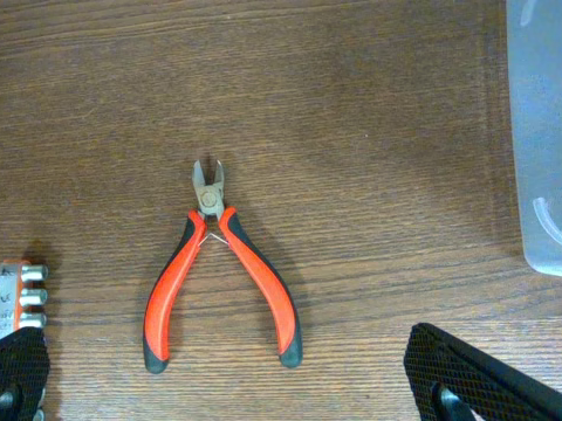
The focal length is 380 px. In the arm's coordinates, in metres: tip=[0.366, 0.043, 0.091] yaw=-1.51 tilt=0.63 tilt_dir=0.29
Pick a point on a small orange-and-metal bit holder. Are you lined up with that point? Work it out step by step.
Small orange-and-metal bit holder: at (21, 297)
Going straight down, the gripper lands at: (258, 309)
Offset right in the image ≈ -0.121 m
Offset up in the image ≈ 0.003 m
Image right, in the arm's axes = (cos(yaw), sin(yaw)) = (cos(-1.51), sin(-1.51)) = (0.061, -0.998)
Image up, in the arm's axes = (-sin(yaw), cos(yaw)) = (0.998, 0.061)
Move = offset right × image right + offset up × image up = -0.121 × (0.061, -0.998) + 0.003 × (0.998, 0.061) = (-0.004, 0.121) m
Goal = tip + move = (0.366, 0.043) + (-0.004, 0.121) = (0.362, 0.164) m
Distance to move = √((-0.004)² + 0.121²) = 0.121 m
Lined up (within 0.02 m)? 0.121 ≥ 0.02, so no
